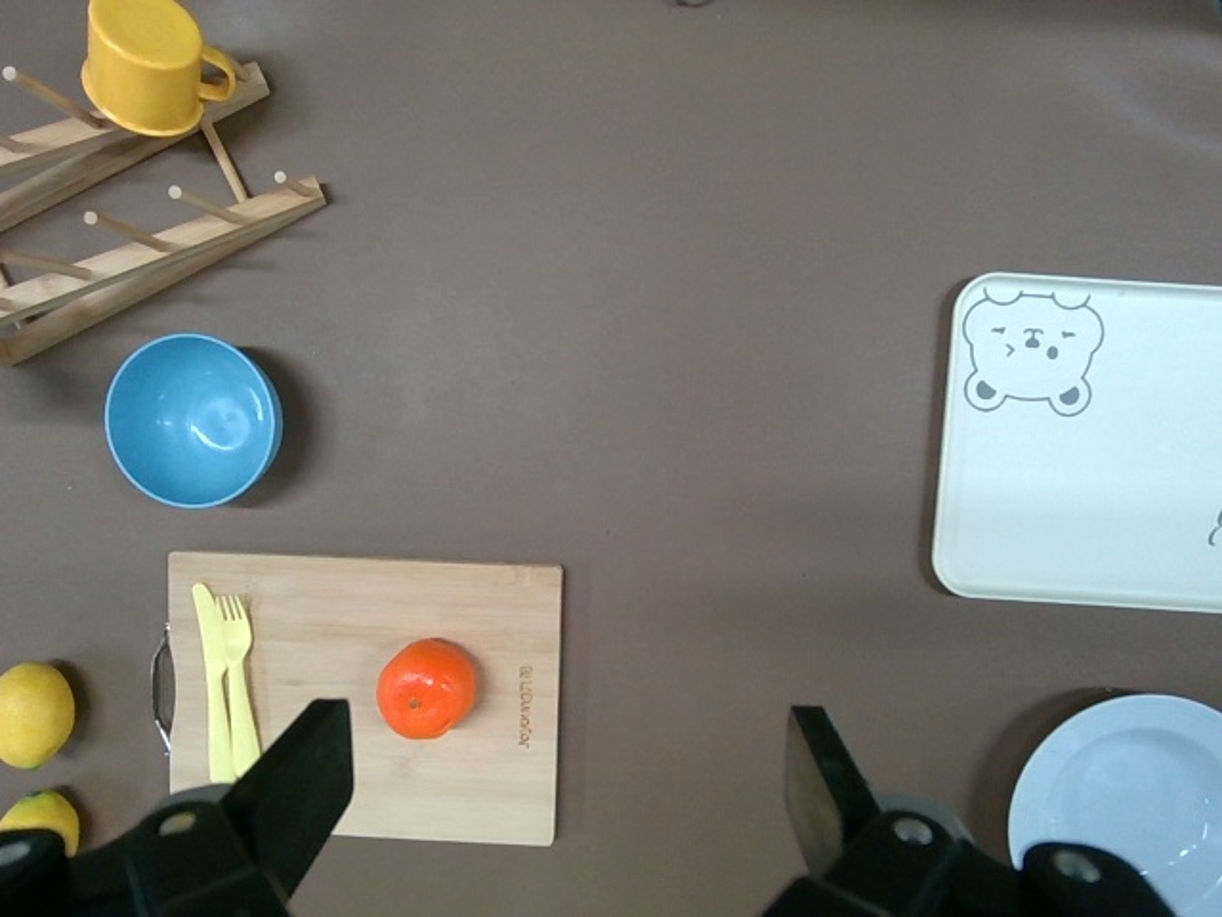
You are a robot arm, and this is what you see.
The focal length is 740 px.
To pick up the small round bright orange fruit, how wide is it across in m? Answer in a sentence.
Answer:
The small round bright orange fruit is roughly 0.077 m across.
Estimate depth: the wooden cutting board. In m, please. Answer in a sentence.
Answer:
Measured from the camera, the wooden cutting board is 0.614 m away.
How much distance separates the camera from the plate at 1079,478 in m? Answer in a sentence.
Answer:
The camera depth at the plate at 1079,478 is 0.608 m.
